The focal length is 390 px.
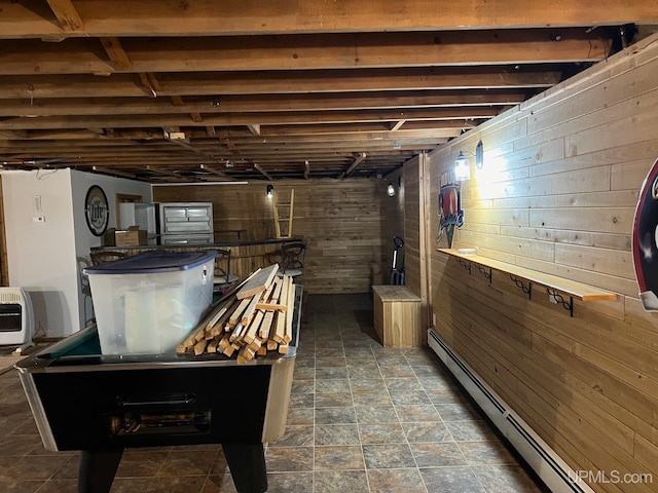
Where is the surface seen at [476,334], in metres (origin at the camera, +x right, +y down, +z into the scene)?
(1.30, 0.77, 3.44)

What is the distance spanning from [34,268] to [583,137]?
6.54 metres

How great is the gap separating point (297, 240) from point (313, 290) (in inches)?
77.1

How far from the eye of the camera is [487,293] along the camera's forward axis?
315 centimetres

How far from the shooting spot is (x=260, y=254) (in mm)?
6543

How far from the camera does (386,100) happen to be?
104 inches

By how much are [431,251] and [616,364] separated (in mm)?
2991

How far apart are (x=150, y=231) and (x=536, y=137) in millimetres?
6795

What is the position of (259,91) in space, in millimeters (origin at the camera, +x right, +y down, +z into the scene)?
(-400, -891, 2248)

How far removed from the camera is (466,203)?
11.6 feet

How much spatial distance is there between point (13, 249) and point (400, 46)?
19.8 ft

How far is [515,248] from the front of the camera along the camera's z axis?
8.71 ft

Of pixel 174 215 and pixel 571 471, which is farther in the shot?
pixel 174 215

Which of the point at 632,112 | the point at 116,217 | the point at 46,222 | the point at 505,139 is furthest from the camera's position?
the point at 116,217

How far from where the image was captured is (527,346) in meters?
2.56

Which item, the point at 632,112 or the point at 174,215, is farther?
the point at 174,215

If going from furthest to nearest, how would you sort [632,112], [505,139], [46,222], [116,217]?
1. [116,217]
2. [46,222]
3. [505,139]
4. [632,112]

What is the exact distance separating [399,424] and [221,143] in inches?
118

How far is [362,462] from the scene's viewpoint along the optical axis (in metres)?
2.61

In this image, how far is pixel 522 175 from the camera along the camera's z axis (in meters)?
2.55

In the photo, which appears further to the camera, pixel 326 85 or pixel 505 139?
pixel 505 139

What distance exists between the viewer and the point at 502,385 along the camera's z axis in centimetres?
296

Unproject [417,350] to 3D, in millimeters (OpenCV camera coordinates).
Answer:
(1074, 1260, 4711)
